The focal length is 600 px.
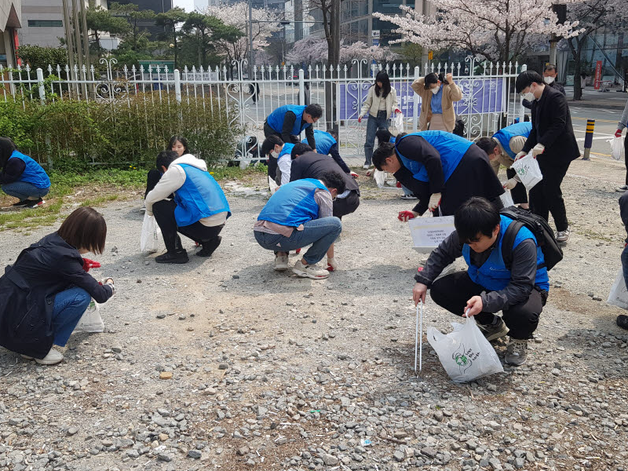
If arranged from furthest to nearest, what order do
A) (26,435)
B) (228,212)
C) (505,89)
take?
(505,89) > (228,212) > (26,435)

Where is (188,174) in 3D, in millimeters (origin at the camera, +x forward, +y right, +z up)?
(5670, -1175, 569)

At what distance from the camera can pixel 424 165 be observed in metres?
5.07

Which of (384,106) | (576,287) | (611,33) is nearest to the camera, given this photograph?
(576,287)

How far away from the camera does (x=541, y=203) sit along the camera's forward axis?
6173 mm

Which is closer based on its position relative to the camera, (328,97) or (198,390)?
(198,390)

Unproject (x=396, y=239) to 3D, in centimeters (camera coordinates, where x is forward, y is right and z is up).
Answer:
(667, 92, -5)

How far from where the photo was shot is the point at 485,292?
11.2ft

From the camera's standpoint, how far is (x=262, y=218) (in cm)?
529

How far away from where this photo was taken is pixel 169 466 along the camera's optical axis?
2.89 metres

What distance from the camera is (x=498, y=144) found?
600 cm

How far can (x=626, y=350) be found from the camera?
3.89 meters

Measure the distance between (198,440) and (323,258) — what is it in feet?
10.2

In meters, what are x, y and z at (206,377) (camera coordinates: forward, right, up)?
(3.73, -0.66, -0.88)

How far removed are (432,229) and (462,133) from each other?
6.10 metres

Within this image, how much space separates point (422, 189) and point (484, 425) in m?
2.52

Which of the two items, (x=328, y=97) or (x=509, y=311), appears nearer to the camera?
(x=509, y=311)

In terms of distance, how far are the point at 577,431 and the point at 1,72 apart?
32.2ft

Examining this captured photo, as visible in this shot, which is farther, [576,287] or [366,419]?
[576,287]

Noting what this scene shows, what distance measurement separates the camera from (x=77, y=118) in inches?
399

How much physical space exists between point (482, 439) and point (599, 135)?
16.0 m

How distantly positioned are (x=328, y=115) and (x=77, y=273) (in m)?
12.6

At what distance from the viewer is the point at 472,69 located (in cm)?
1155
